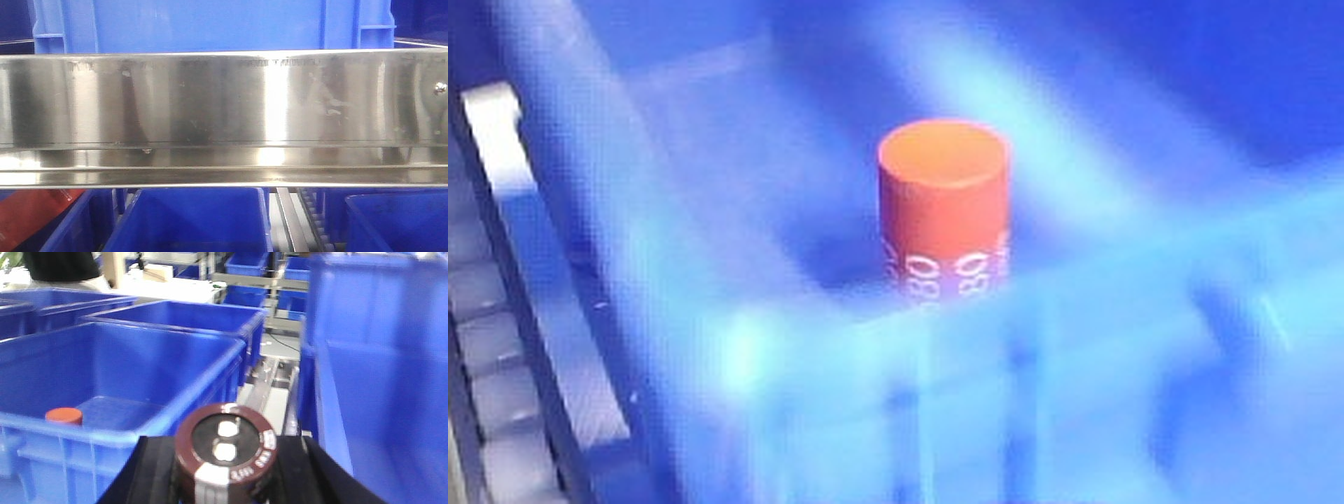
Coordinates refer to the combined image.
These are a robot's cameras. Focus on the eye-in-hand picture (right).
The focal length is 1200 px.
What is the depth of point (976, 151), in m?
0.401
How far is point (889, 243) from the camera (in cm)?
42.2
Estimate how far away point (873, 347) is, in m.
0.212
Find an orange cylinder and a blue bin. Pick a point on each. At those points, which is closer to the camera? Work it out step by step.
Orange cylinder: pixel (943, 209), depth: about 39.5 cm
Blue bin: pixel (1275, 34), depth: about 50.3 cm
Compare the depths: 39.5 < 50.3
Closer to the camera: orange cylinder
